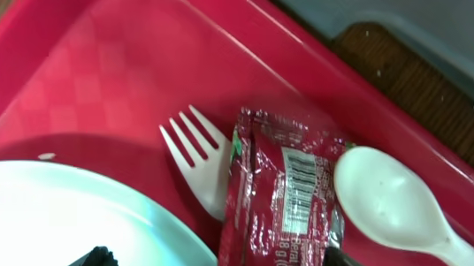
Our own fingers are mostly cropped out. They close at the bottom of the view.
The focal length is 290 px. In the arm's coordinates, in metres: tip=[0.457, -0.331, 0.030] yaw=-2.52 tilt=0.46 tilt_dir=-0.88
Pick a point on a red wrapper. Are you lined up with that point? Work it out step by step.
Red wrapper: at (282, 203)
Going straight down, the gripper lands at: (216, 258)
Gap right in the image ≈ 0.022 m
Gap up in the image ≈ 0.019 m
Image right, in the arm's axes = (cos(yaw), sin(yaw)) = (cos(-2.52), sin(-2.52)) = (-0.813, -0.582)
Image up, in the arm's axes = (-sin(yaw), cos(yaw)) = (0.582, -0.813)
Move = gap right × image right + gap up × image up = 0.022 × (-0.813, -0.582) + 0.019 × (0.582, -0.813) = (-0.007, -0.028) m
Target = tip + move = (0.457, -0.331) + (-0.007, -0.028) = (0.450, -0.359) m
Distance to move = √((-0.007)² + (-0.028)²) = 0.029 m
Lined up (within 0.02 m)? 0.029 ≥ 0.02, so no
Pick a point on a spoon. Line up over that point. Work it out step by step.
Spoon: at (388, 201)
Going straight down, the gripper lands at: (216, 258)
Gap right in the image ≈ 0.068 m
Gap up in the image ≈ 0.018 m
Image right, in the arm's axes = (cos(yaw), sin(yaw)) = (cos(-2.52), sin(-2.52)) = (-0.813, -0.582)
Image up, in the arm's axes = (-sin(yaw), cos(yaw)) = (0.582, -0.813)
Move = gap right × image right + gap up × image up = 0.068 × (-0.813, -0.582) + 0.018 × (0.582, -0.813) = (-0.045, -0.054) m
Target = tip + move = (0.457, -0.331) + (-0.045, -0.054) = (0.412, -0.385) m
Distance to move = √((-0.045)² + (-0.054)²) = 0.070 m
Lined up before the move (within 0.02 m)? 0.070 ≥ 0.02, so no
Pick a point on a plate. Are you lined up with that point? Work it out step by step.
Plate: at (26, 211)
Going straight down, the gripper lands at: (216, 258)
Gap right in the image ≈ -0.077 m
Gap up in the image ≈ 0.012 m
Image right, in the arm's axes = (cos(yaw), sin(yaw)) = (cos(-2.52), sin(-2.52)) = (-0.813, -0.582)
Image up, in the arm's axes = (-sin(yaw), cos(yaw)) = (0.582, -0.813)
Move = gap right × image right + gap up × image up = -0.077 × (-0.813, -0.582) + 0.012 × (0.582, -0.813) = (0.070, 0.035) m
Target = tip + move = (0.457, -0.331) + (0.070, 0.035) = (0.527, -0.296) m
Distance to move = √(0.070² + 0.035²) = 0.078 m
Lined up (within 0.02 m)? 0.078 ≥ 0.02, so no
